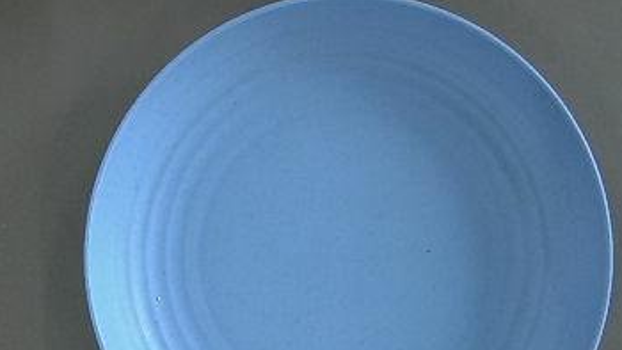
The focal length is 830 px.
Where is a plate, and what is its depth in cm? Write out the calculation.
Position in the image: (349, 224)
Opposite edges: (86, 257), (612, 257)
Size in pixels = 612 - 86 = 526 px
Actual size ≈ 22.6 cm
Distance from the camera = focal length · actual size / size in pixels = 830 · 22.6 / 526 = 35.7 cm
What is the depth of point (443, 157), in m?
0.38
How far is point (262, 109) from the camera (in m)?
0.38
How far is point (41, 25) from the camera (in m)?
0.38
